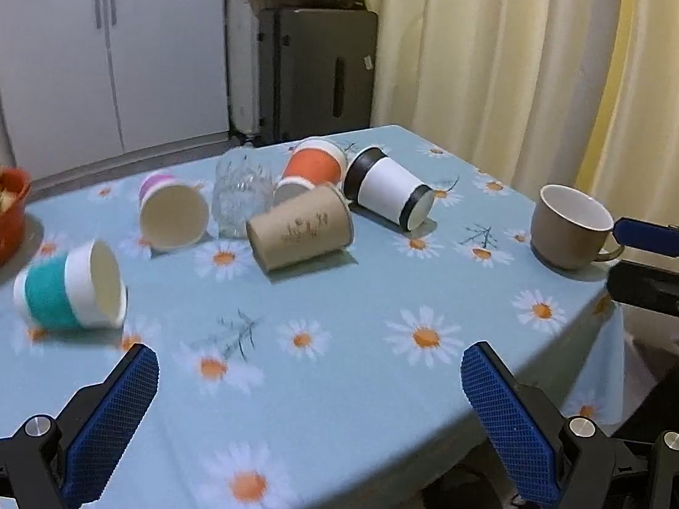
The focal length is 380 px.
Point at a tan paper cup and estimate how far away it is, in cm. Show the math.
Position in the image: (312, 225)
Opposite edges: (250, 244), (348, 210)
Span in pixels = √((348 - 250)² + (244 - 210)²) = 104 px
Actual span ≈ 9.7 cm
Distance from the camera = focal length · actual span / span in pixels = 380 · 9.7 / 104 = 35.4 cm
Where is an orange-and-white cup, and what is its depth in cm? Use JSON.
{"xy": [318, 161], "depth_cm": 43.8}
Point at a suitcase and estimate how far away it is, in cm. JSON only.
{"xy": [315, 55], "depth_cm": 120.1}
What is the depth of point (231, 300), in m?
0.34
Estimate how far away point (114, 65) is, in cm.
130.1
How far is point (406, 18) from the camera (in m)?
1.14
